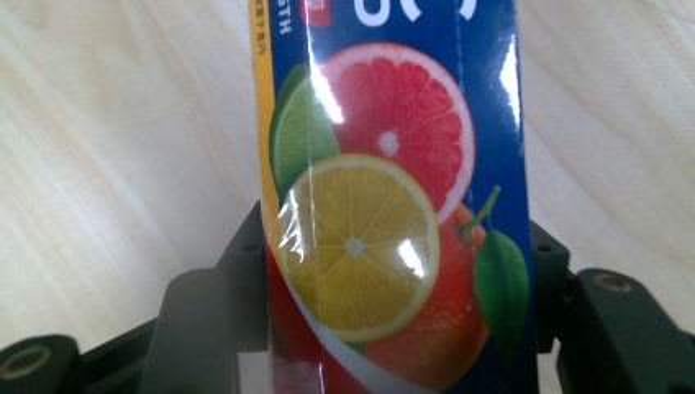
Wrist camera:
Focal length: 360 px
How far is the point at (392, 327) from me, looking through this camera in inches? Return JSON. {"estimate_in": 2.4}
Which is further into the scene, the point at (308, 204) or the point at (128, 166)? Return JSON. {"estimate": "point at (128, 166)"}
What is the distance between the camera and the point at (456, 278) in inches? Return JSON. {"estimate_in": 2.4}
